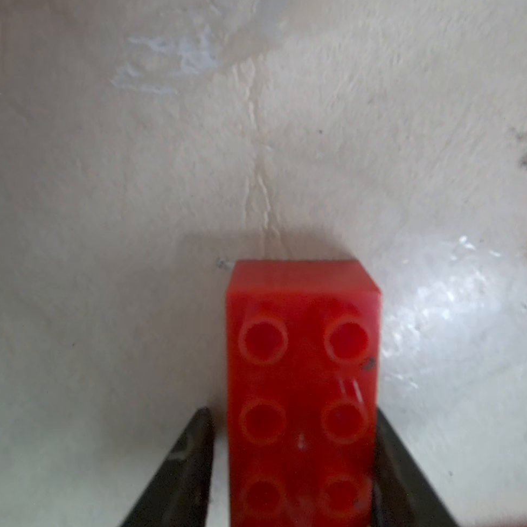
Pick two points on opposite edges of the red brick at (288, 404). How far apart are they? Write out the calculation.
Real size: about 2.9 cm
Endpoints: (227, 404), (375, 404)
Size in pixels = 375 - 227 = 148 px
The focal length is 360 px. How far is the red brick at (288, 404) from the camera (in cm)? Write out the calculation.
Distance from the camera = focal length * real size / size in pixels = 360 * 2.9 / 148 = 7.1 cm
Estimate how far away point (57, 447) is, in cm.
9.7
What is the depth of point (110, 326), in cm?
9.2
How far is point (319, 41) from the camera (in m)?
0.082
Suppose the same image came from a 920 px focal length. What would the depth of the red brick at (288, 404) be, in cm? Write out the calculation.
Distance from the camera = focal length * real size / size in pixels = 920 * 2.9 / 148 = 18.0 cm
